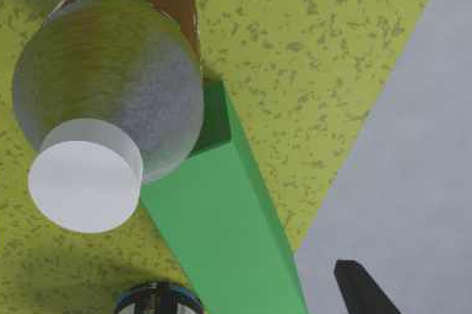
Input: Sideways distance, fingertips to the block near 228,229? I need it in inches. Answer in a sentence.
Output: The sideways correction needed to align the end effector with the block near 228,229 is 1.8 inches to the right.
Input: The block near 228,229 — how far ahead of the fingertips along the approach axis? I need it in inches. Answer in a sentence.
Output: The forward offset of the block near 228,229 from the gripper's fingertips along the tool axis is 4.8 inches.
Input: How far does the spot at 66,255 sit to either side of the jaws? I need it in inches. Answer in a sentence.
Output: The left/right displacement of the spot at 66,255 relative to the tool tip is 2.6 inches to the left.
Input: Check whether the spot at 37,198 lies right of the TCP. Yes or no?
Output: no
